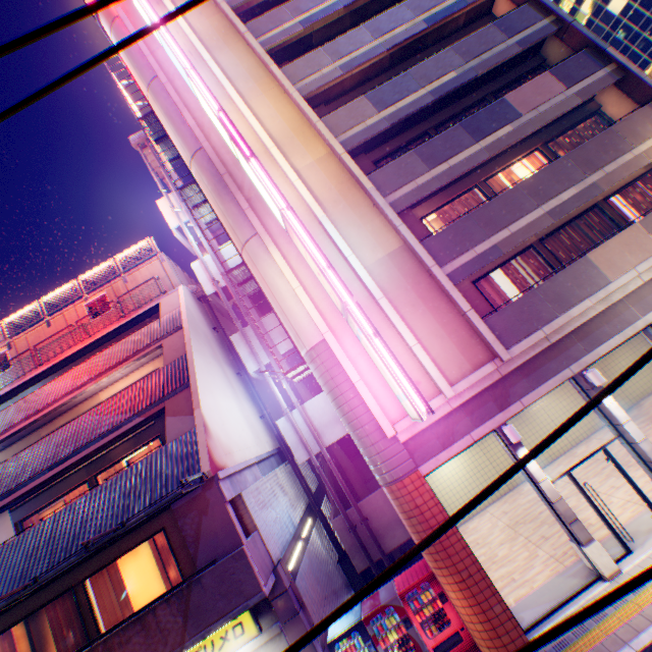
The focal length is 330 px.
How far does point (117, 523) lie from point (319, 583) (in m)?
6.81

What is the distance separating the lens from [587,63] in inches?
472

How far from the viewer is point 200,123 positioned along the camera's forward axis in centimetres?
1295

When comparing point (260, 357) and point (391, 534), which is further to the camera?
point (260, 357)

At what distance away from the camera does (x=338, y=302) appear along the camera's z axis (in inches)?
361

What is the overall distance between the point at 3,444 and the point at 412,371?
17.8 metres

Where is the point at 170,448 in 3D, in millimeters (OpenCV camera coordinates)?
(-4643, 3669, 9742)

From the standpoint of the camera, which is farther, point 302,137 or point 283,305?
point 302,137

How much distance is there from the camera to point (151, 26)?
79.9 inches

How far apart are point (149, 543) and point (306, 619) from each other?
5272 mm

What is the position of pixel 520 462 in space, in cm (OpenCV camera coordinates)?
(96, 67, 160)

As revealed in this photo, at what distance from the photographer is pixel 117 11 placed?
48.1ft

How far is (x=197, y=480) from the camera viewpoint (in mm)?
8695

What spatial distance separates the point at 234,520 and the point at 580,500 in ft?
38.7

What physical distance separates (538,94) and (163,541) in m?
19.6

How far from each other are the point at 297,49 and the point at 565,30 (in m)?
10.8

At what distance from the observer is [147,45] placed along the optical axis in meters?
14.4

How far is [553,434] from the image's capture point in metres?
1.61

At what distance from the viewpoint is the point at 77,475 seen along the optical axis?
1192cm

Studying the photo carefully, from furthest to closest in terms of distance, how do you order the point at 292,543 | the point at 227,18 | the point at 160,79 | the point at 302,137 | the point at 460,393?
1. the point at 227,18
2. the point at 160,79
3. the point at 302,137
4. the point at 292,543
5. the point at 460,393

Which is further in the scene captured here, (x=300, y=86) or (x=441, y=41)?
(x=441, y=41)

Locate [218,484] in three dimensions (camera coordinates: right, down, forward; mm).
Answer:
(-2849, 4199, 8641)

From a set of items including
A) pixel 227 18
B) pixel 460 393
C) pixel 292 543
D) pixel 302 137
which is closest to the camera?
pixel 460 393
